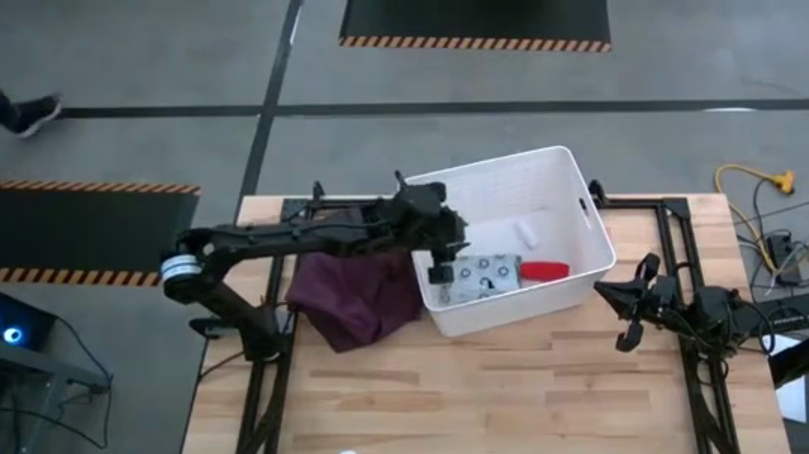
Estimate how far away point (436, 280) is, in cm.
86.5
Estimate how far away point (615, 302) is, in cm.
87.6
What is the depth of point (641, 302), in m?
0.85
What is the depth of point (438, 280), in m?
0.86
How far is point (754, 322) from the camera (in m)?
0.83
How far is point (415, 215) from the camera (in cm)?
73.6
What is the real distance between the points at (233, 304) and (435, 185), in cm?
40.0
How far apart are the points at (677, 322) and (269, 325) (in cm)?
74.6
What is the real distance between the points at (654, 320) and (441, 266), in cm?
39.2
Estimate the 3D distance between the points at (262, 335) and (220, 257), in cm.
28.1
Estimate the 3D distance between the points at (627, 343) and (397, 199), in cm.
45.4
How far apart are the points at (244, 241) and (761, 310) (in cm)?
85.4
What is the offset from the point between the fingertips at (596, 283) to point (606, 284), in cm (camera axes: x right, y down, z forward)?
1.7, 0.3, -0.7
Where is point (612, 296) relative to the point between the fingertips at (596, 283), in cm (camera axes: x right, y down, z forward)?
2.6, 2.4, -1.4
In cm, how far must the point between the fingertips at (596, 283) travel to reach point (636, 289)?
7.2
